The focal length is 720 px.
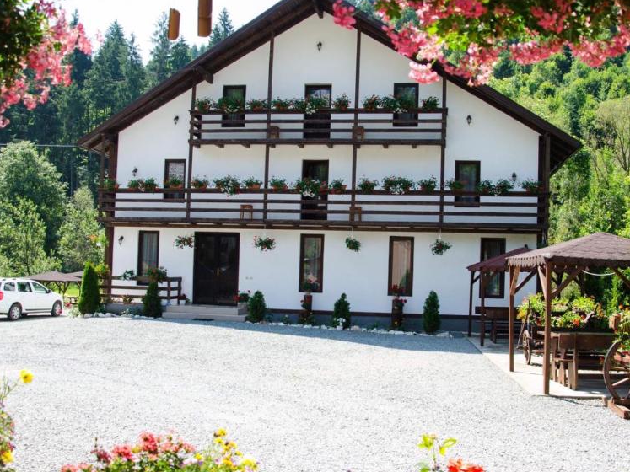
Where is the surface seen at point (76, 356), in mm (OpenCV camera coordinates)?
(-4784, 2413, 14681)

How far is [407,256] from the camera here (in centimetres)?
2307

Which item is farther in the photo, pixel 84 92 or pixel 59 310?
pixel 84 92

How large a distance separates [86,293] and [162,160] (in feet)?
17.3

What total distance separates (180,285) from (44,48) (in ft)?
67.8

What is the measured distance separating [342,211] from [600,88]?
52.0 meters

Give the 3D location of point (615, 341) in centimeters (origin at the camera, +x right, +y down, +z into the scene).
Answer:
(442, 156, 1042)

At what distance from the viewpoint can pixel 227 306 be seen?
78.8ft

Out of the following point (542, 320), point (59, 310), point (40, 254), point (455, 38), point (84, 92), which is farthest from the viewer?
point (84, 92)

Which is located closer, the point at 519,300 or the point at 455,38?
the point at 455,38

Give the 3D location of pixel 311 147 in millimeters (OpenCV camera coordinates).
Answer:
(-106, -2957, 23956)

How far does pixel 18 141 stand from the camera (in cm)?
6518

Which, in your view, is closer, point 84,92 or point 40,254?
point 40,254

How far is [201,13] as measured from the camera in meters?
11.0

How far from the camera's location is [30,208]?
45121mm

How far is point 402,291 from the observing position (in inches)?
899

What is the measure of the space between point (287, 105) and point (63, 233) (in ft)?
116

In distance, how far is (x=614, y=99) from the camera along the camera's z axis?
50.1 meters

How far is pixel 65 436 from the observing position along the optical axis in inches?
310

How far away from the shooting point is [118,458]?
4233 mm

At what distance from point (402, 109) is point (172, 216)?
338 inches

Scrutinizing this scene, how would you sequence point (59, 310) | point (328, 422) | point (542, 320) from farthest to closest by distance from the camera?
point (59, 310), point (542, 320), point (328, 422)

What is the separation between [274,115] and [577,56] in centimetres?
2124
